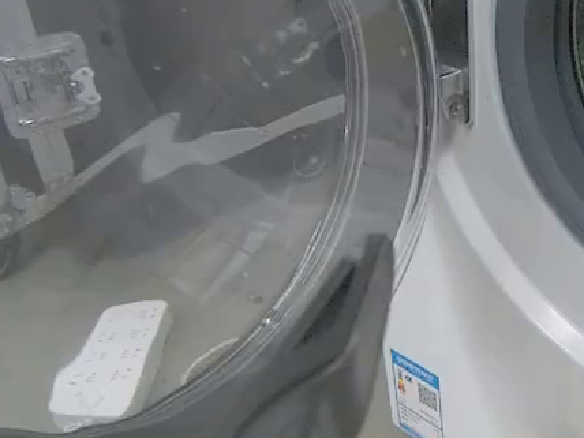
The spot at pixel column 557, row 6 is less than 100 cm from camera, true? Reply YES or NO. YES
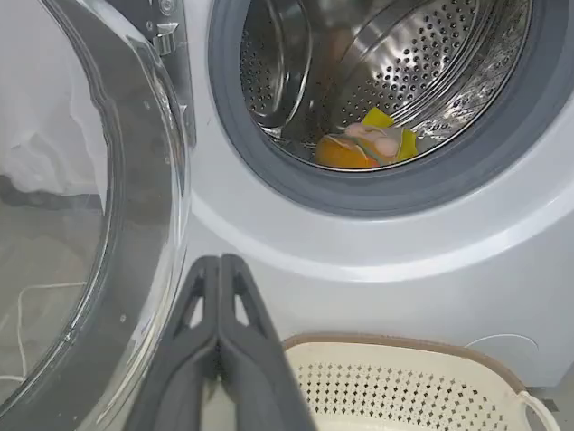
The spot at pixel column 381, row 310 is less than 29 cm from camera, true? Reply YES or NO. NO
